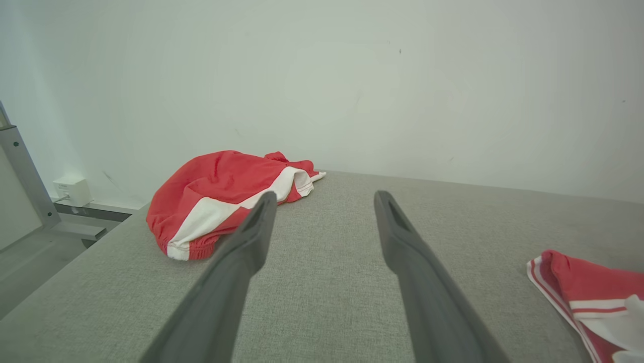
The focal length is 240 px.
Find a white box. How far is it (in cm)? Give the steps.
Location: (73, 188)
Endpoints: (59, 196), (88, 185)
Size in the image = √((88 − 59)² + (196 − 185)²) = 31 px
Actual size ≈ 10.5 cm
Depth = focal length × actual size ÷ size in the image = 240 × 10.5 ÷ 31 = 81.3 cm
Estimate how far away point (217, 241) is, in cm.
28.2
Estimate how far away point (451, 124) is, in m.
0.61
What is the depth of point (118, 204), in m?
0.83
